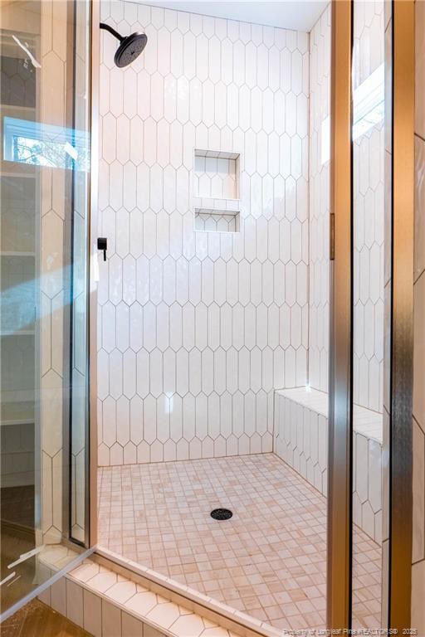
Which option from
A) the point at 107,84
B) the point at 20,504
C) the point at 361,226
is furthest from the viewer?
the point at 107,84

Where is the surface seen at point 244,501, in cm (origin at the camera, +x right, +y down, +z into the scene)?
(16, 90, 179)

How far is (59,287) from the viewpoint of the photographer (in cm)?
124

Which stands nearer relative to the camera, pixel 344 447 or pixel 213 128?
pixel 344 447

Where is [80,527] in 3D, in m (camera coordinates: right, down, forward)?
(-0.47, 0.76, 1.30)

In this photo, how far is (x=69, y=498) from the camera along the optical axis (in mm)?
1290

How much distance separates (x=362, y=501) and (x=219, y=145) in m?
2.18

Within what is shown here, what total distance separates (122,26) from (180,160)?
83 centimetres

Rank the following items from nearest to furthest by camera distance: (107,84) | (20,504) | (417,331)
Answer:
(417,331), (20,504), (107,84)

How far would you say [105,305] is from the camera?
2.19 metres

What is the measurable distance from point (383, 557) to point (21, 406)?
3.39ft

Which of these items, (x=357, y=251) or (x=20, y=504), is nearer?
(x=357, y=251)

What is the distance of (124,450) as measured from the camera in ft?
7.29

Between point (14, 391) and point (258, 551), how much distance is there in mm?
1083

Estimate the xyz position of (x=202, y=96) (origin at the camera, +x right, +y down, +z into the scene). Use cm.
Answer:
(-7, -140, 229)

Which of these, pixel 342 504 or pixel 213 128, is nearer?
pixel 342 504

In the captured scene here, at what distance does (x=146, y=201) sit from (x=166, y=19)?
3.65ft

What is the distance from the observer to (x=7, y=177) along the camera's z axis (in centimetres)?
105

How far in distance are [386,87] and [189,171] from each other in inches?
69.5

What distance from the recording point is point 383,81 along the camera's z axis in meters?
0.68

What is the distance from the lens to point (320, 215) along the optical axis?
2361 mm

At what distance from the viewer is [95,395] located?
1.37 meters

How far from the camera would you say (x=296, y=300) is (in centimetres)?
250
